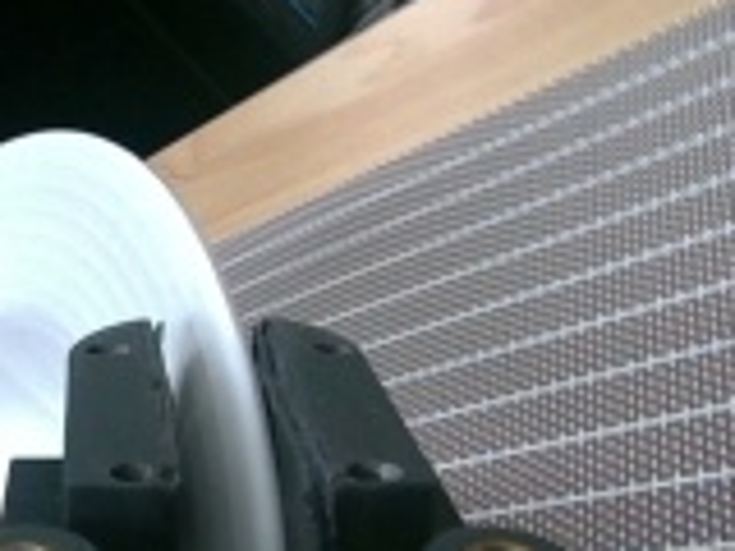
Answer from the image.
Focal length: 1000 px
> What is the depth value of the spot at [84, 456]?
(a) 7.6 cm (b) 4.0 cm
a
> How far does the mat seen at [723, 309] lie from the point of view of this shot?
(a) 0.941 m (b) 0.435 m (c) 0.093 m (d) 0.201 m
d
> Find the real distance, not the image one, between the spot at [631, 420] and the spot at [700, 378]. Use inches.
0.5 in
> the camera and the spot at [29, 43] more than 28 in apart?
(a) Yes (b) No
a
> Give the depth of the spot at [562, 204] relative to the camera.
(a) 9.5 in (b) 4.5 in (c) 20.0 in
a
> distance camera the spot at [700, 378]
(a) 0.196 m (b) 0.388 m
a
